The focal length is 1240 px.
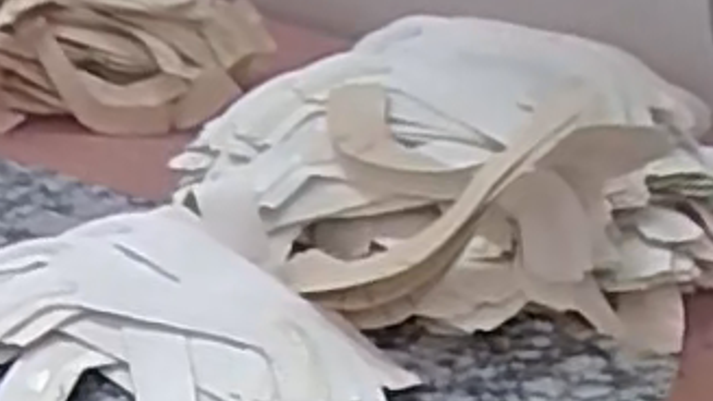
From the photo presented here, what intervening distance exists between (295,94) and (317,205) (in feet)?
0.235

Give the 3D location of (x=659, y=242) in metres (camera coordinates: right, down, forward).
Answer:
(0.138, 0.020, 0.595)

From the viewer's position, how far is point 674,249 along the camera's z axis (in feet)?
1.969

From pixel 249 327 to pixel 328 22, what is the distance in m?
0.405

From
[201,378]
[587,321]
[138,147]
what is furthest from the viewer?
[138,147]

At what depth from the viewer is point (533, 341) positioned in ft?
1.713

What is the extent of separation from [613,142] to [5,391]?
276 mm

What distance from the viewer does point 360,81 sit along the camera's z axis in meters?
0.627

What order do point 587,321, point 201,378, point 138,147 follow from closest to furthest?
point 201,378
point 587,321
point 138,147

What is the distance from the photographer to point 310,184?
1.915 feet

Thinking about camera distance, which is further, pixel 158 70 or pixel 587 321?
pixel 158 70

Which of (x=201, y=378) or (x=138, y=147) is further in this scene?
(x=138, y=147)

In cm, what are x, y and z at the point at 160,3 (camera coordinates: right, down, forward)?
(-12.2, -12.2, 76.2)

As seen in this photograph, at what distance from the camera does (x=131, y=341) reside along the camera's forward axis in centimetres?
49.0

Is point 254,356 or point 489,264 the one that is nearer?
point 254,356

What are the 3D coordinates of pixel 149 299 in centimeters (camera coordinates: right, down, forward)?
(-8.5, 4.1, 50.4)

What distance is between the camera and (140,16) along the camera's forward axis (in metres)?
0.763

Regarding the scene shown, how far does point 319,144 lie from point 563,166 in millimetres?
114

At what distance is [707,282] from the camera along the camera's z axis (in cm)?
61.4

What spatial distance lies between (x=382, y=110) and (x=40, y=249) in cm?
17.9

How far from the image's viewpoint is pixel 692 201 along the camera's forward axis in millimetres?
643

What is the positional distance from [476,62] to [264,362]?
23.6 centimetres

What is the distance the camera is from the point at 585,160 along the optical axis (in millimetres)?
549
